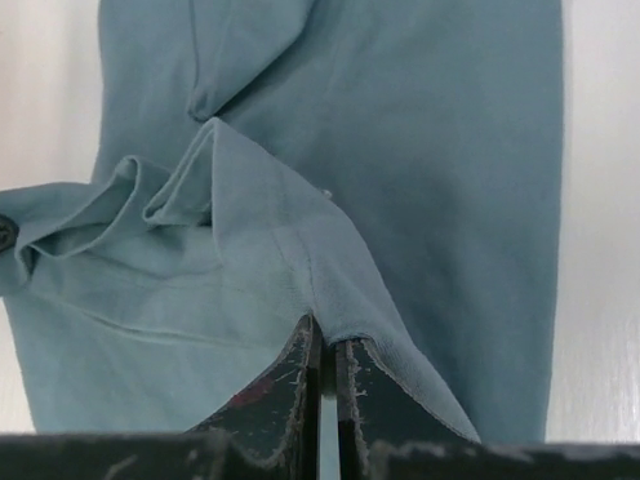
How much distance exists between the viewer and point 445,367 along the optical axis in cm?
24.9

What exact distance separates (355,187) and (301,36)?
89mm

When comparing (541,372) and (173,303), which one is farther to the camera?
(173,303)

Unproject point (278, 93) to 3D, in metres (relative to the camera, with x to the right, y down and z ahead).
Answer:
(-0.022, -0.078, 0.300)

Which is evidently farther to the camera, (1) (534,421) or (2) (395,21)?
(2) (395,21)

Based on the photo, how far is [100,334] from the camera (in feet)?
0.913

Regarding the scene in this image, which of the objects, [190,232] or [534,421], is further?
[190,232]

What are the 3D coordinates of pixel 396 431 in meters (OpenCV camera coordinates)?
(0.011, 0.026, 0.075)

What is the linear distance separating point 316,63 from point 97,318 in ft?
0.555

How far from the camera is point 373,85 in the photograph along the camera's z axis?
0.921ft

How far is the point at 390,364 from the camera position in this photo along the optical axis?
138 millimetres

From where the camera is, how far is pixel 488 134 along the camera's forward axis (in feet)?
0.835

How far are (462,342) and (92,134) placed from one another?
0.257 metres

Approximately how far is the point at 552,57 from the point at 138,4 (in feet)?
0.783

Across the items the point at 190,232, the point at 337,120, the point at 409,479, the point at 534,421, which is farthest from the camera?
the point at 337,120

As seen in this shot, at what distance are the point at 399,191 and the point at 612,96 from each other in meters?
0.104

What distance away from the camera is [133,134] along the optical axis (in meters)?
0.319

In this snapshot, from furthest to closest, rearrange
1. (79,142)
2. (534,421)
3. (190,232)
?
(79,142), (190,232), (534,421)

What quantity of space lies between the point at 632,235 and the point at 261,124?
0.188m

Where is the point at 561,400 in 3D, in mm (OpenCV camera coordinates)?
(103, 69, 231)

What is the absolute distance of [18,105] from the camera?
38.4 cm

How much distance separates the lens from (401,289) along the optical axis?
261mm

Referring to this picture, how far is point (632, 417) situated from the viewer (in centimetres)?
22.0
